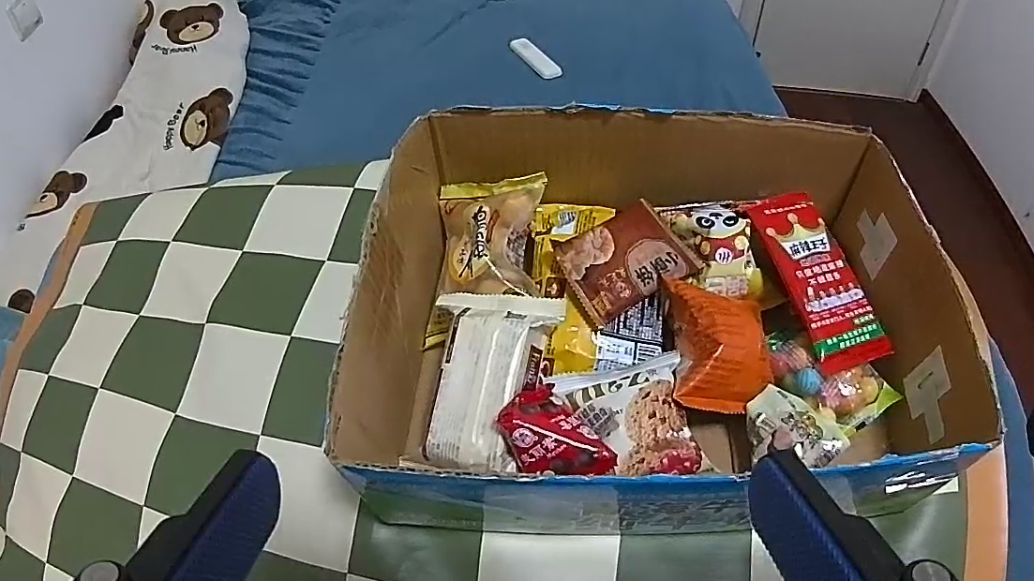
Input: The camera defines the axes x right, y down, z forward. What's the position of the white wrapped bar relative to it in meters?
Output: -0.015, 0.053, 0.312
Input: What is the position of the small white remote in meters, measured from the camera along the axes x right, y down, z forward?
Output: 0.056, -0.500, 1.194
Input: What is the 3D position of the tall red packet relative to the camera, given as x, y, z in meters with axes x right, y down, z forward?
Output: 0.201, -0.005, 0.338
